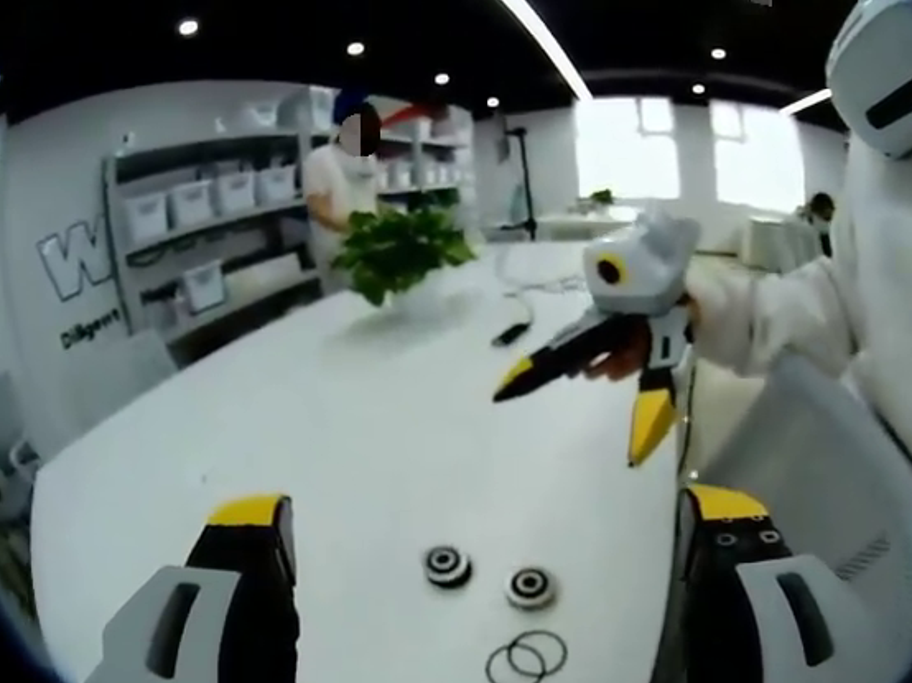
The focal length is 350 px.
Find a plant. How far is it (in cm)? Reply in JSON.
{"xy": [392, 250], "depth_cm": 77.8}
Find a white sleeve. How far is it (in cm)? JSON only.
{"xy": [758, 305], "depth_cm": 26.2}
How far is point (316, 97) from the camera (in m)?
2.105
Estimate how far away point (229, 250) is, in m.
2.164
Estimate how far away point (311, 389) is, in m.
0.614
